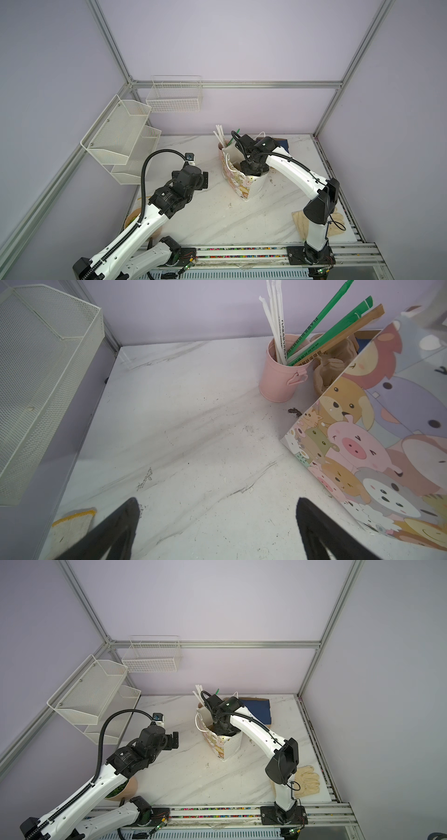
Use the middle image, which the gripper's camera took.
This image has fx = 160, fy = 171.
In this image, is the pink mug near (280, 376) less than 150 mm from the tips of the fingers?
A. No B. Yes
A
